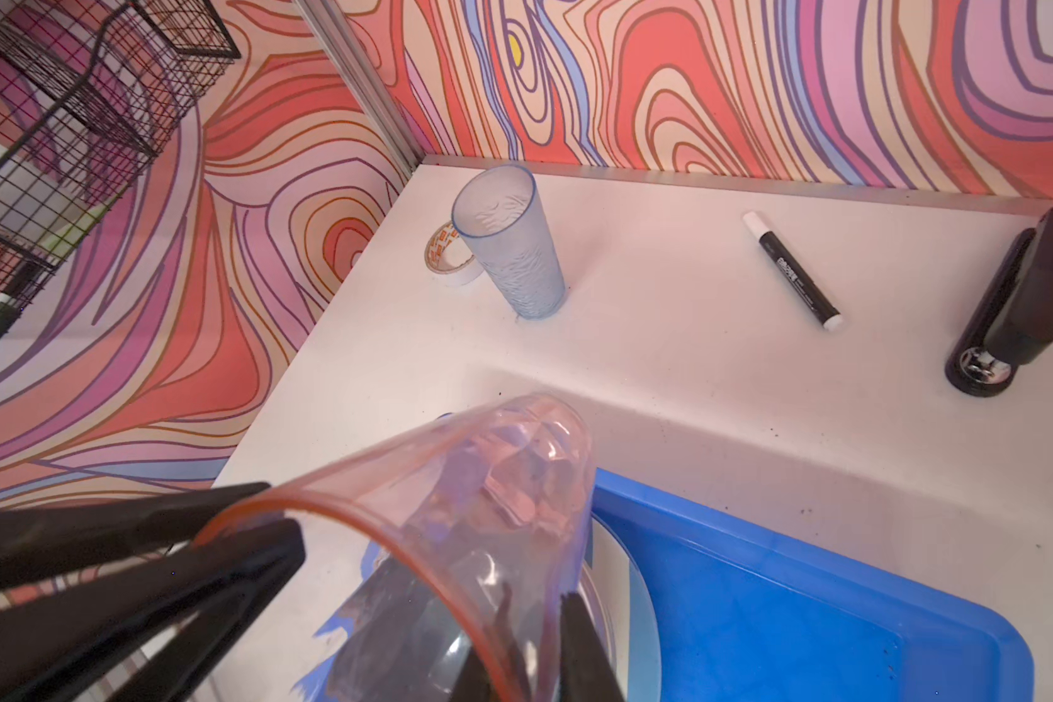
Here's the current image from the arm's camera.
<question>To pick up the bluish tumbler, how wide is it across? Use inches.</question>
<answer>2.9 inches.</answer>
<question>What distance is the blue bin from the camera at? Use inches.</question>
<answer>11.2 inches.</answer>
